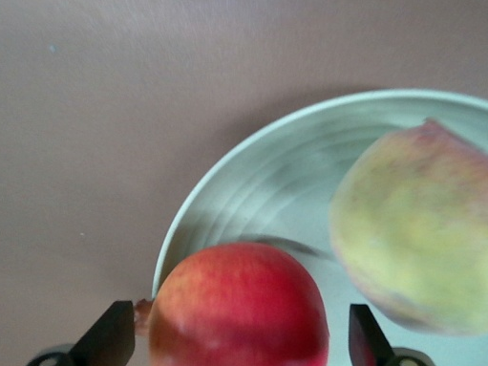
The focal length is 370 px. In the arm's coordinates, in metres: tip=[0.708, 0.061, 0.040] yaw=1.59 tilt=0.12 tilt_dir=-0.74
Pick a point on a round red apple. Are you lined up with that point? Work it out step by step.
Round red apple: pixel (237, 324)
Where the gripper would land: (244, 311)
Error right in the image ≈ 0.001 m
Error up in the image ≈ 0.013 m, ignoring height (the point only appears below the landing spot because of the viewpoint)
Image right, in the arm's axes = (cos(yaw), sin(yaw)) = (cos(1.59), sin(1.59)) = (-0.019, 1.000)
Image up, in the arm's axes = (-sin(yaw), cos(yaw)) = (-1.000, -0.019)
Move = error right · image right + error up · image up = 0.001 · (-0.019, 1.000) + 0.013 · (-1.000, -0.019) = (-0.013, 0.001) m
Goal = tip + move = (0.708, 0.061) + (-0.013, 0.001) = (0.695, 0.062) m
Distance to move = √((-0.013)² + 0.001²) = 0.013 m
Lined up (within 0.02 m)? 0.013 < 0.02, so yes
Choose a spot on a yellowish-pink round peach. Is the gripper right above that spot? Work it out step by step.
Yellowish-pink round peach: pixel (442, 233)
Where the gripper would land: (244, 311)
Error right in the image ≈ 0.066 m
Error up in the image ≈ 0.053 m
Image right, in the arm's axes = (cos(yaw), sin(yaw)) = (cos(1.59), sin(1.59)) = (-0.019, 1.000)
Image up, in the arm's axes = (-sin(yaw), cos(yaw)) = (-1.000, -0.019)
Move = error right · image right + error up · image up = 0.066 · (-0.019, 1.000) + 0.053 · (-1.000, -0.019) = (-0.054, 0.065) m
Goal = tip + move = (0.708, 0.061) + (-0.054, 0.065) = (0.654, 0.126) m
Distance to move = √((-0.054)² + 0.065²) = 0.085 m
Lined up (within 0.02 m)? 0.085 ≥ 0.02, so no
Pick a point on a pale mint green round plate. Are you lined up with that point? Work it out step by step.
Pale mint green round plate: pixel (276, 186)
Where the gripper would land: (244, 311)
Error right in the image ≈ 0.013 m
Error up in the image ≈ 0.051 m
Image right, in the arm's axes = (cos(yaw), sin(yaw)) = (cos(1.59), sin(1.59)) = (-0.019, 1.000)
Image up, in the arm's axes = (-sin(yaw), cos(yaw)) = (-1.000, -0.019)
Move = error right · image right + error up · image up = 0.013 · (-0.019, 1.000) + 0.051 · (-1.000, -0.019) = (-0.051, 0.012) m
Goal = tip + move = (0.708, 0.061) + (-0.051, 0.012) = (0.657, 0.073) m
Distance to move = √((-0.051)² + 0.012²) = 0.052 m
Lined up (within 0.02 m)? 0.052 ≥ 0.02, so no
